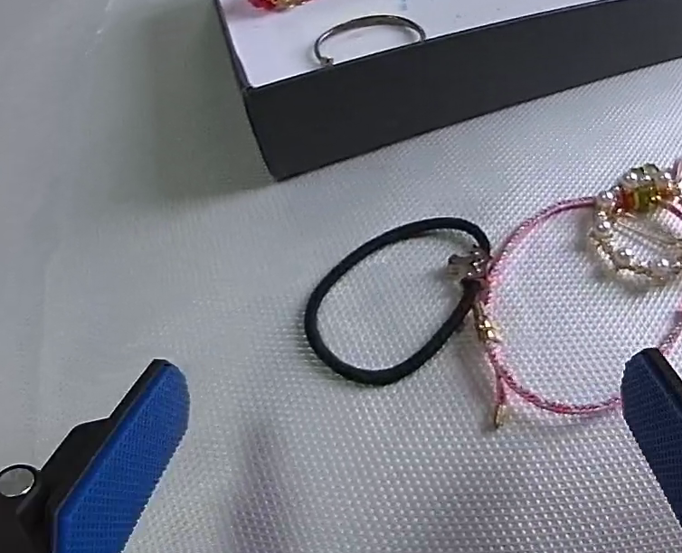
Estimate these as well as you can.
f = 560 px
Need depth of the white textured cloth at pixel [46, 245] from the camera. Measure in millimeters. Roughly 193 mm.
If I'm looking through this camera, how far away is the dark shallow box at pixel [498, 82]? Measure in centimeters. Its depth is about 18.6 cm.
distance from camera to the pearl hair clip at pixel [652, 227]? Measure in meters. Its depth is about 0.158 m.
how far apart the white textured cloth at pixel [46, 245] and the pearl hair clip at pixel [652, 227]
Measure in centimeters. ~21.6 cm
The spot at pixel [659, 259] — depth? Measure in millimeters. That's 145 mm.
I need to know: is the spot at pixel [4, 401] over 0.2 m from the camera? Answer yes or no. no
